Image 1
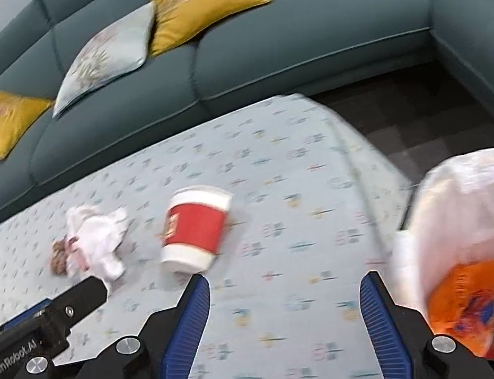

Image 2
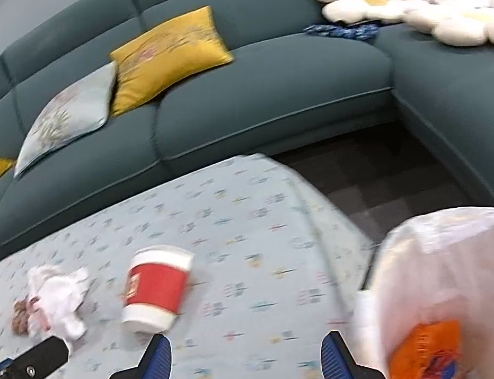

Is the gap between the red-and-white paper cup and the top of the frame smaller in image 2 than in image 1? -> no
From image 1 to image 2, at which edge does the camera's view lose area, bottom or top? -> bottom
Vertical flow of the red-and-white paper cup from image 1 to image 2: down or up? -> down
